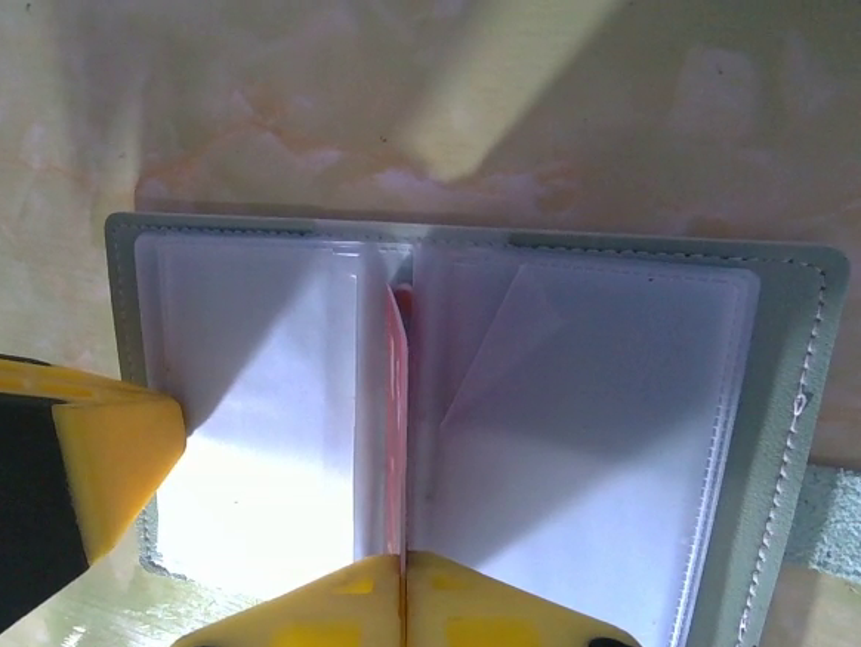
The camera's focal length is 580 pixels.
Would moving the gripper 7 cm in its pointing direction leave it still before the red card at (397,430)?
no
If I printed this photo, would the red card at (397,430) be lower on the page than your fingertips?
no
